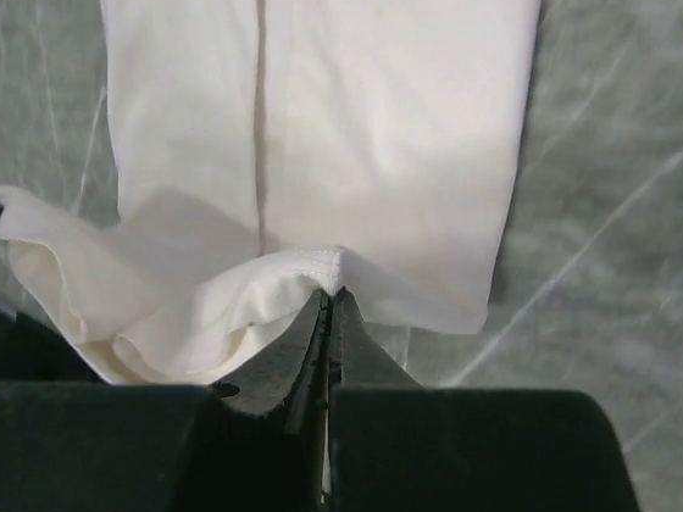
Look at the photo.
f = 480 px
Which sits closer to the camera, the point at (312, 15) or the point at (671, 53), in this frame?
the point at (671, 53)
camera distance: the point at (611, 26) less than the point at (306, 217)?
yes
The point at (544, 310) further away than the point at (622, 20)?
yes
the camera and the point at (489, 511) more than 1 cm apart?
yes
